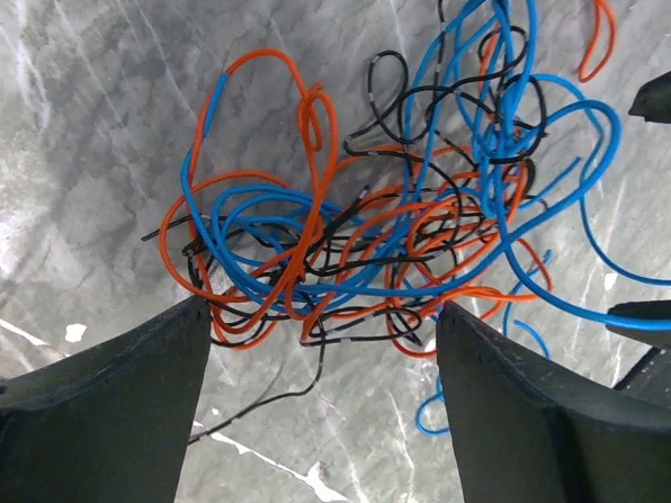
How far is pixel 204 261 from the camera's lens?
16.5cm

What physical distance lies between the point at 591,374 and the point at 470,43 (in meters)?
0.202

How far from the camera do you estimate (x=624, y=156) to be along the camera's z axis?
0.219 metres

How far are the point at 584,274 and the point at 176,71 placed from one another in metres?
0.207

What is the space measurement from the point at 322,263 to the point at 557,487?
0.368ft

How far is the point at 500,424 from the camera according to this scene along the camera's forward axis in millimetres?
88

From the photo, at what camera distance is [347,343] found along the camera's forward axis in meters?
0.202

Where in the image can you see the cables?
(374, 225)

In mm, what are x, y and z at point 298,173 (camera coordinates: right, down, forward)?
(-12, -27, 167)

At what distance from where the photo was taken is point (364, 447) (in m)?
0.229

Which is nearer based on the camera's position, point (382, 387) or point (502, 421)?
point (502, 421)

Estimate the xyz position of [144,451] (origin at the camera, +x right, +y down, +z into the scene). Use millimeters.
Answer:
(-40, 42, 101)

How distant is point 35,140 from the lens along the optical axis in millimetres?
136

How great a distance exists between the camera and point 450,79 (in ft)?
0.565

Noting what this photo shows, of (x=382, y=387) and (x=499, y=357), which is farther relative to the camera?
(x=382, y=387)

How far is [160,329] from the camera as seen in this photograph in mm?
113

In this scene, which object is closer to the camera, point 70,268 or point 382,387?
point 70,268

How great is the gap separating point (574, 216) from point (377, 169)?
0.347ft
